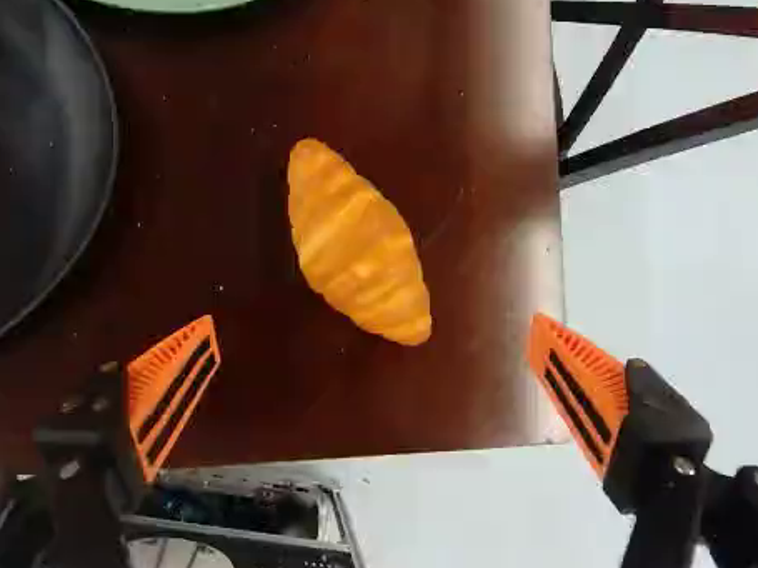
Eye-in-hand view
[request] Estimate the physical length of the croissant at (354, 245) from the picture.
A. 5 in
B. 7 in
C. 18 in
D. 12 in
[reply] A. 5 in
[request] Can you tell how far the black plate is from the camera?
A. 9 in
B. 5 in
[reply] A. 9 in
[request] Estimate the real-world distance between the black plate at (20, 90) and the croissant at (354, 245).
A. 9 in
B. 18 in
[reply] A. 9 in
